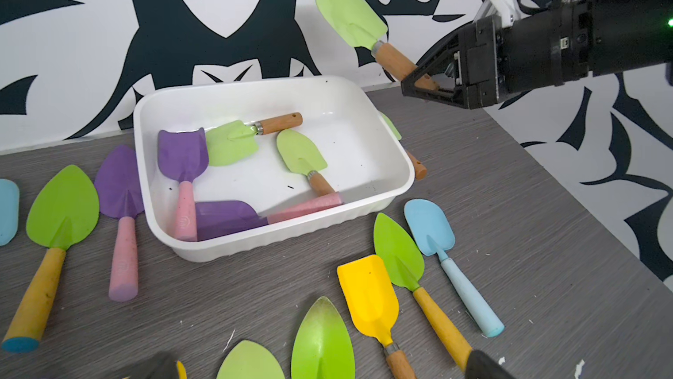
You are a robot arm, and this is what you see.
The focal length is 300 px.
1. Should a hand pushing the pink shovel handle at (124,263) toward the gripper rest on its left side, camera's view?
Yes.
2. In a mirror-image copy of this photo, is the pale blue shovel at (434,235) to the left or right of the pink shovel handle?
Left.
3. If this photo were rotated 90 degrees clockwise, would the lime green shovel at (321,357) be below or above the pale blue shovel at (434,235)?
Above.
